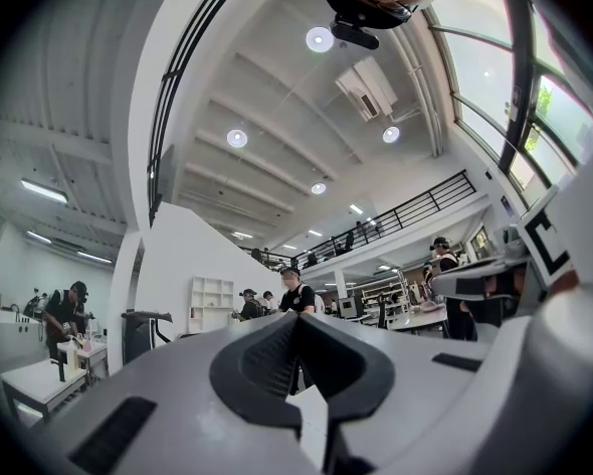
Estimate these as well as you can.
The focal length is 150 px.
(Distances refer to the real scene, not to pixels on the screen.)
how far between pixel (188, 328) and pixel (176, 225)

249 cm

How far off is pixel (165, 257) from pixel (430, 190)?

798 cm

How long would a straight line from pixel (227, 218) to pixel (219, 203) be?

145 cm

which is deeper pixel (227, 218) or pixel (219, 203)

Pixel (227, 218)

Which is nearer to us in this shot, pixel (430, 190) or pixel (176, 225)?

Pixel (176, 225)

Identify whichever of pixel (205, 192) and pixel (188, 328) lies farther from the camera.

Pixel (205, 192)

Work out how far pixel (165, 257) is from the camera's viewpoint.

287 cm

